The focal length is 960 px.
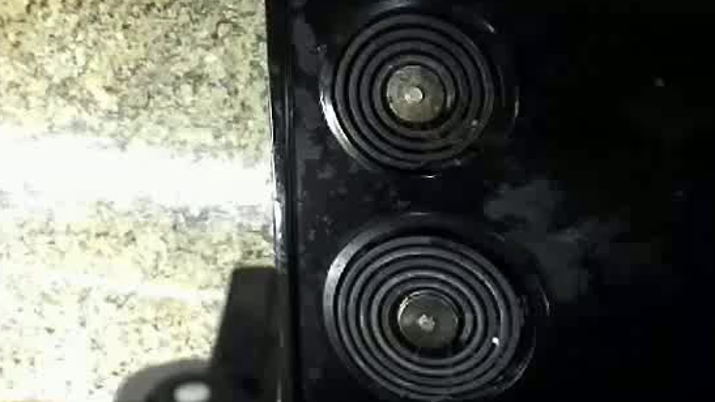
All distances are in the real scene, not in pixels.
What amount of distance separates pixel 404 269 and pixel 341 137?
143mm

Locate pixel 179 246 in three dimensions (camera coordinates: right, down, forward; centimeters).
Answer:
(-19.0, 4.8, 102.4)

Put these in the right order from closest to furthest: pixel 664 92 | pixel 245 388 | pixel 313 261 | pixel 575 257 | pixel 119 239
pixel 245 388 < pixel 664 92 < pixel 575 257 < pixel 313 261 < pixel 119 239

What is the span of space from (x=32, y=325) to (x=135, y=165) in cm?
26.6

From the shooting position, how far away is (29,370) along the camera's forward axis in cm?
115.0

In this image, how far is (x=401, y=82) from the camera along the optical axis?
0.852 meters

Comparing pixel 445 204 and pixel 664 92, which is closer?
pixel 664 92

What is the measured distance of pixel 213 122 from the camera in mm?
958

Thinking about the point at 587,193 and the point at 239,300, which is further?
the point at 587,193

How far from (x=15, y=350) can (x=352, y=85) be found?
0.567 metres

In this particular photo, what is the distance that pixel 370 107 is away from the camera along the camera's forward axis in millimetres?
868

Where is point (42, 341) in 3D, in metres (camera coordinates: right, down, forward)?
(-0.370, 0.165, 1.127)

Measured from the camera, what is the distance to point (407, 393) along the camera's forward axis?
3.180ft

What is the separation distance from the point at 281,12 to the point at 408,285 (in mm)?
285

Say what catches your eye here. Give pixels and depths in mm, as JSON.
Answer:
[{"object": "black stove", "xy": [608, 172], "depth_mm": 836}]

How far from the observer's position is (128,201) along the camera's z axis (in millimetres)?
1020

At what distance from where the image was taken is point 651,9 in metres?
0.775

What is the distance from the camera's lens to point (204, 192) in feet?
3.251
